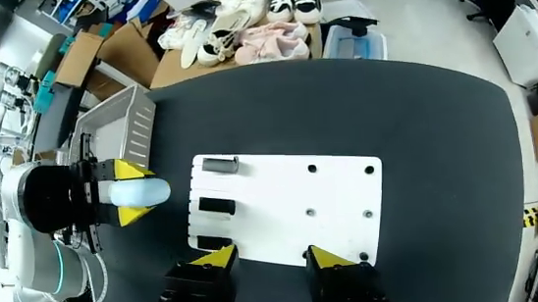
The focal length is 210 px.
width of the board (centimeters): 16.0
more remote of the case and the box: box
range to the board (centimeters): 28.8
